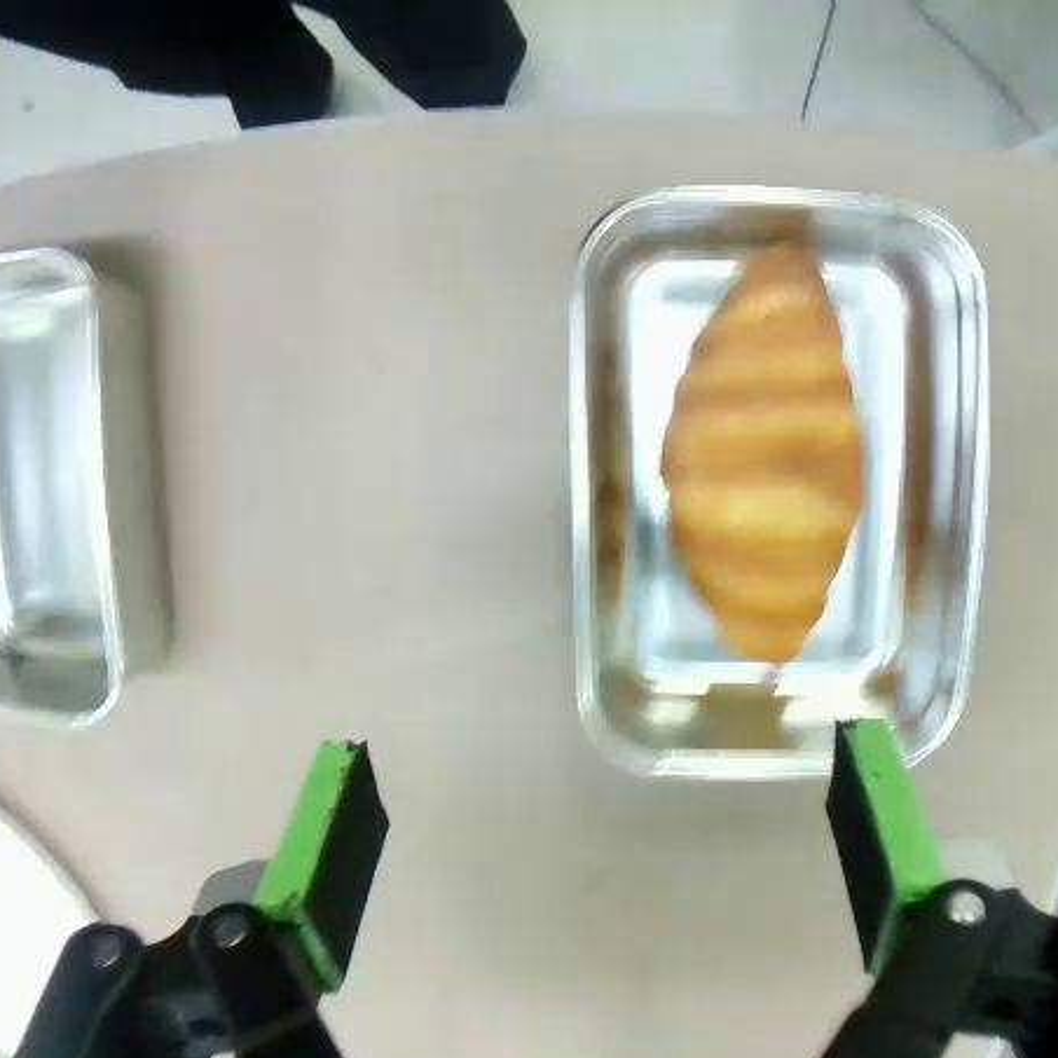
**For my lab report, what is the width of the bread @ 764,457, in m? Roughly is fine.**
0.06 m or so.

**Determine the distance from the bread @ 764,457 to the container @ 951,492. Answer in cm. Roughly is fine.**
The distance is about 7 cm.

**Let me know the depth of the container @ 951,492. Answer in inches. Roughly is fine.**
Close to 10 in.

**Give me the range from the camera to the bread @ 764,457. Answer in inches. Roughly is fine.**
The depth is 10 in.

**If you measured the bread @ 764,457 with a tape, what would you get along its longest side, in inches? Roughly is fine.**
About 5 in, I think.

